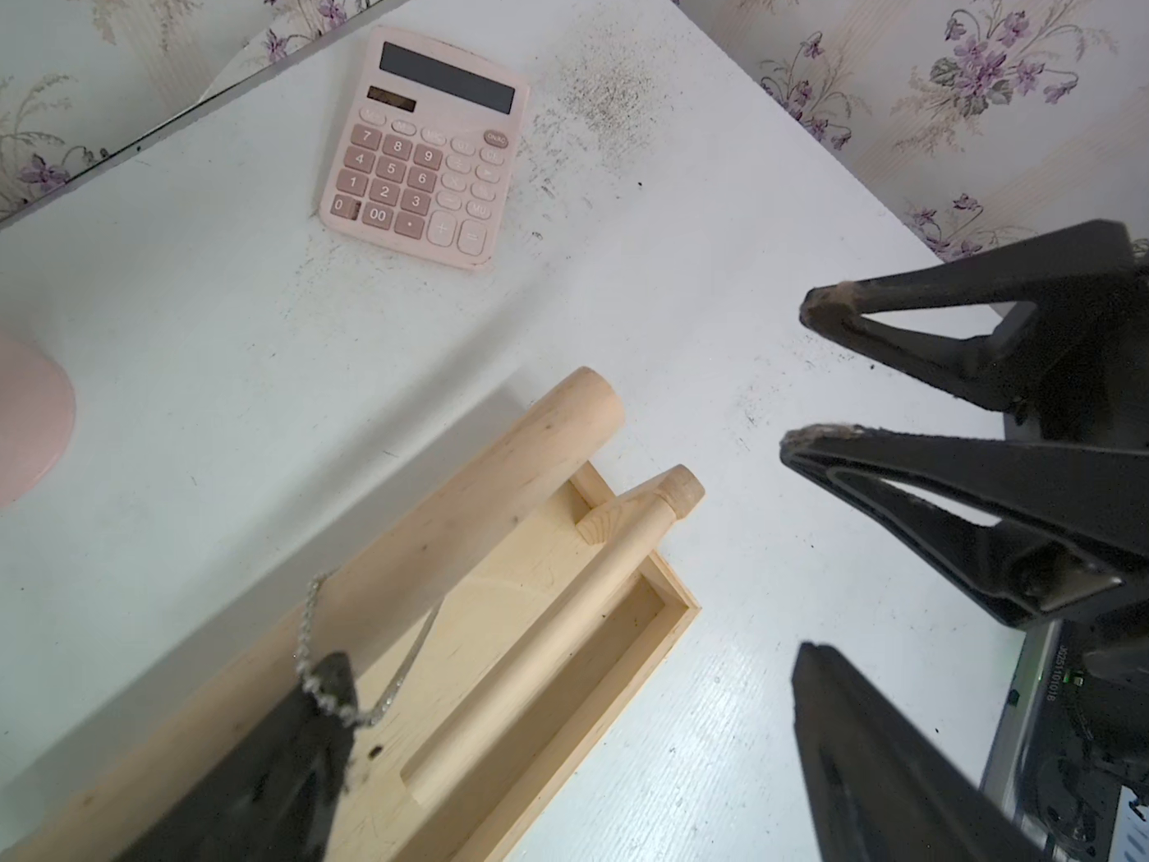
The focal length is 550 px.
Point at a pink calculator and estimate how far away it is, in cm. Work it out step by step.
Position in the image: (427, 148)
Opposite edges: (399, 251), (458, 48)
Apparent span = sqrt((458 - 399)**2 + (251 - 48)**2) = 211 px
Real span ~ 14.8 cm
Distance from the camera = focal length * real span / apparent span = 550 * 14.8 / 211 = 38.6 cm
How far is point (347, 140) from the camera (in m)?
0.39
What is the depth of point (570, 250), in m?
0.43
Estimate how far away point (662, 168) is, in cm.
48.4
